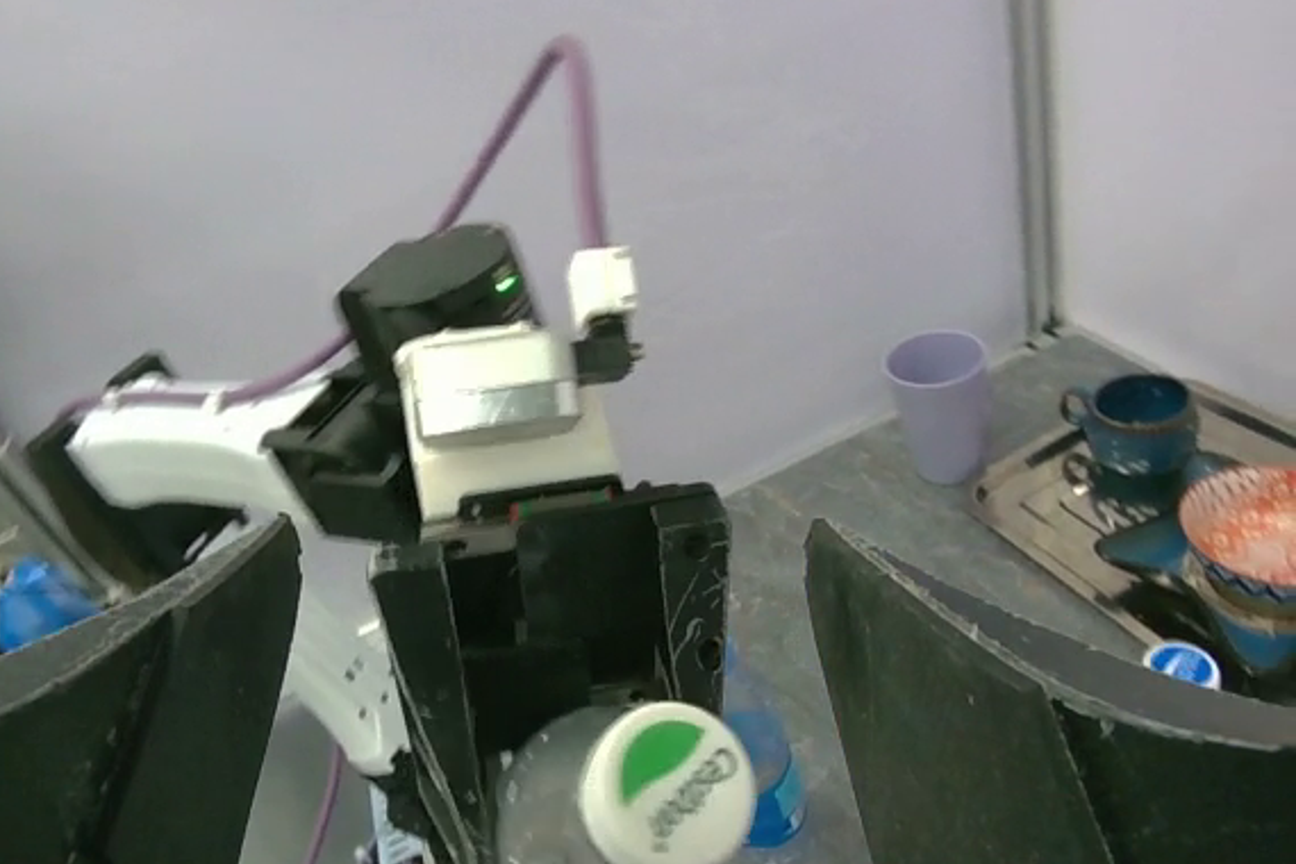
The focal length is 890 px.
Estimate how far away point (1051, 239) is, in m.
0.953
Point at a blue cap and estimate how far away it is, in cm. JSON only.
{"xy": [1183, 655], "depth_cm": 41.5}
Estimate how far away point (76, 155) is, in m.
0.681
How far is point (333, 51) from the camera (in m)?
0.697
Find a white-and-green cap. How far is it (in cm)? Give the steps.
Position in the image: (667, 790)
Edges: (580, 792), (756, 792)
Size in the image = 756 - 580 = 176 px
True size ≈ 3.4 cm
Distance = focal length × true size / size in the image = 890 × 3.4 / 176 = 17.2 cm
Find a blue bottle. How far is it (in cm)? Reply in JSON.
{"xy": [753, 717], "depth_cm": 54.1}
